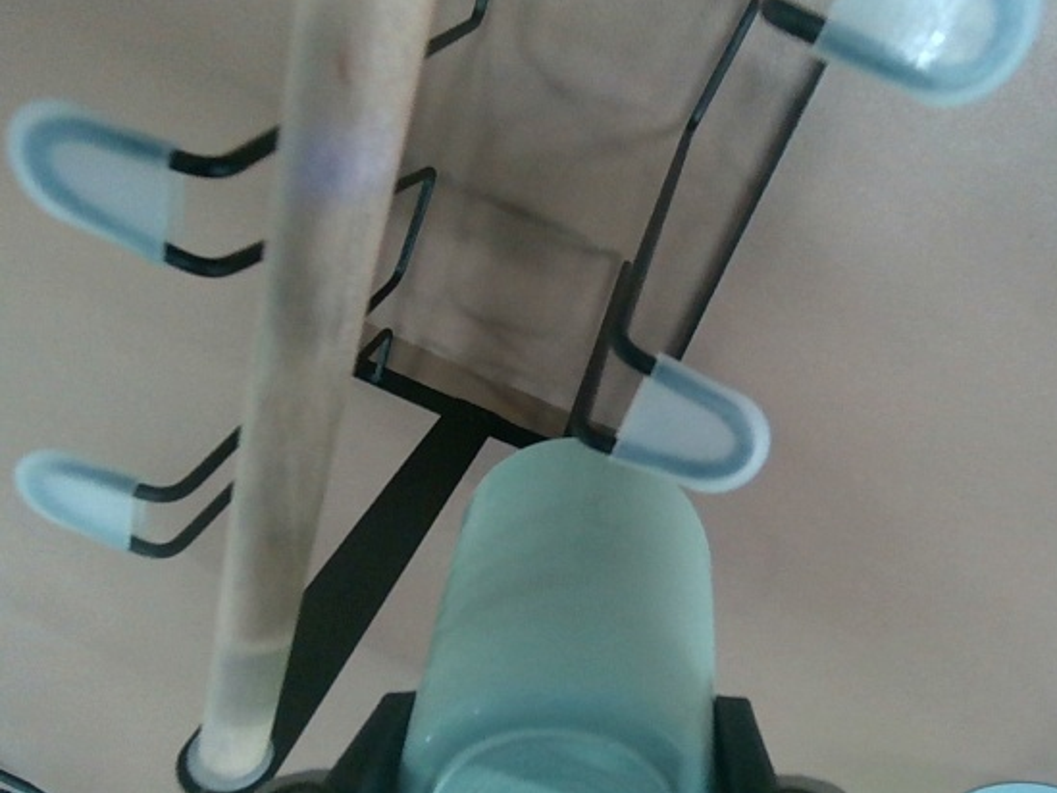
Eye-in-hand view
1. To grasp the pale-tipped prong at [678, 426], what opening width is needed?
2.4 centimetres
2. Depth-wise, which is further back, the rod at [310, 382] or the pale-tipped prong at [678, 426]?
the pale-tipped prong
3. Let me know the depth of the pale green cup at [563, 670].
12.8 centimetres
